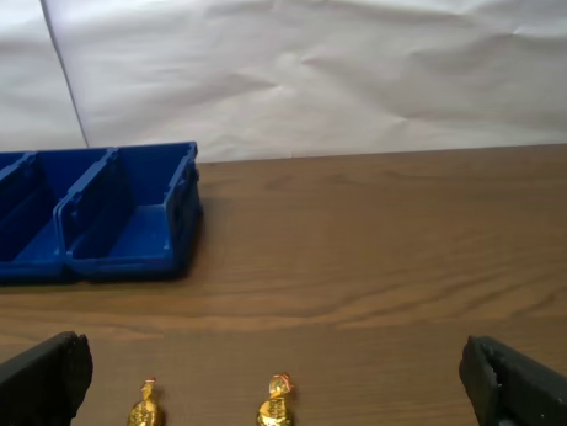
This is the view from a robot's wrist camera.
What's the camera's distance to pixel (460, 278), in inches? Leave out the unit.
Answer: 14.4
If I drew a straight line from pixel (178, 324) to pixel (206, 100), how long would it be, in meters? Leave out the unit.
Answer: 0.348
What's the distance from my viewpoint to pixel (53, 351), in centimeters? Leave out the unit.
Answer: 8.3
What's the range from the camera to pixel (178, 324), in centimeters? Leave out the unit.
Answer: 33.5
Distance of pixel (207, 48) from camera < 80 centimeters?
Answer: Yes.
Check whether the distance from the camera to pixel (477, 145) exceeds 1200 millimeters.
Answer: No.
